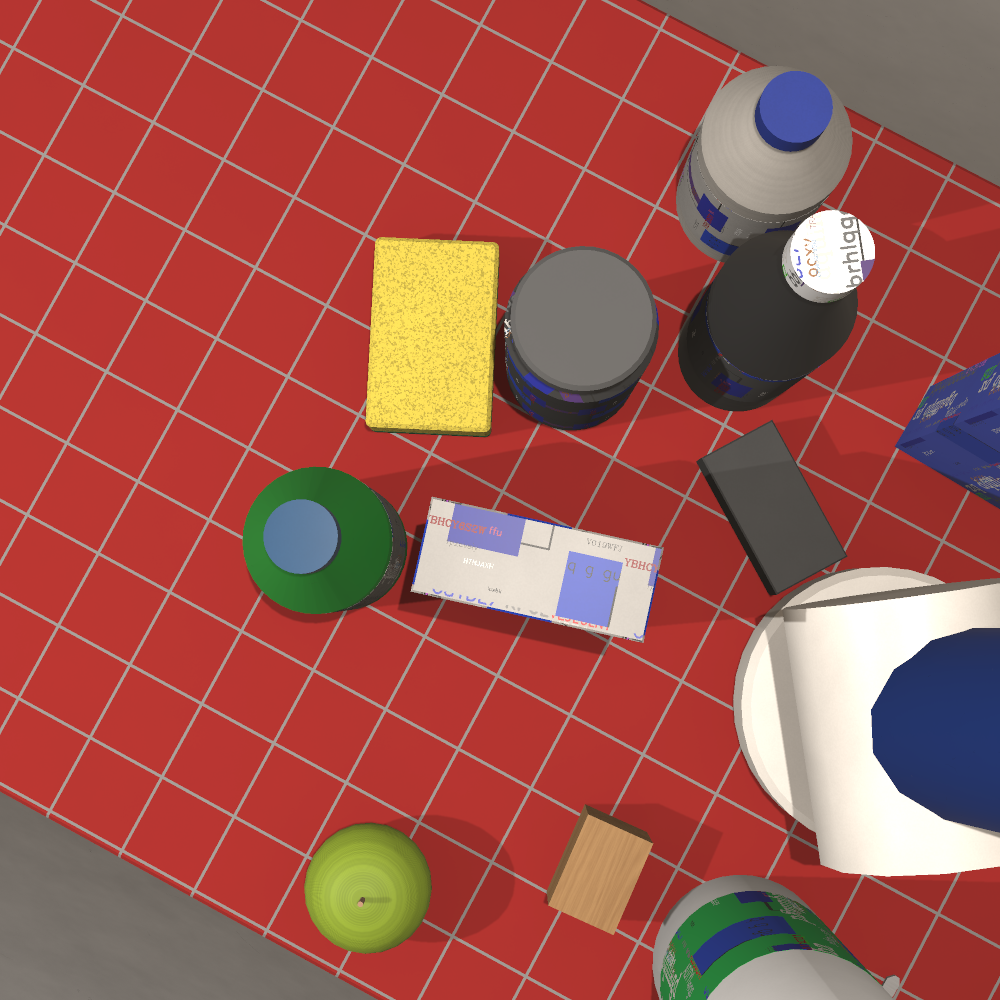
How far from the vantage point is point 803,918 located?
2.175 ft

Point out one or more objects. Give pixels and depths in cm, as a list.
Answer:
- bottle (776,311): 58.7 cm

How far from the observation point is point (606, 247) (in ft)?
2.525

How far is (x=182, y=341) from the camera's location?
769mm

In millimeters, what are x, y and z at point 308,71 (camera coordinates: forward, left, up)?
(777, 98, 220)

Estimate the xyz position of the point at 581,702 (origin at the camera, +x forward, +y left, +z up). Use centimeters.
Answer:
(75.7, -4.1, -10.1)

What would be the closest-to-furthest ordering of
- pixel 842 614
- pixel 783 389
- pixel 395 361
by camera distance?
1. pixel 842 614
2. pixel 783 389
3. pixel 395 361

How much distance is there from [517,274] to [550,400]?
5.21 inches

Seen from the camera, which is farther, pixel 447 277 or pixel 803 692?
pixel 447 277

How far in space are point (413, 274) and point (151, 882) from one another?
894 mm

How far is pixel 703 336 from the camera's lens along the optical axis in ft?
2.198

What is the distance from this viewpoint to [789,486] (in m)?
0.738

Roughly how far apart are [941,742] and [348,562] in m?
0.247

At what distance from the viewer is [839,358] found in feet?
2.511

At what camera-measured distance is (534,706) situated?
0.757m

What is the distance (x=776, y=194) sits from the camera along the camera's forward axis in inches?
25.78

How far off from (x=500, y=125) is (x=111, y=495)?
27.4 cm

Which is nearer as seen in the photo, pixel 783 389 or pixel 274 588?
pixel 274 588
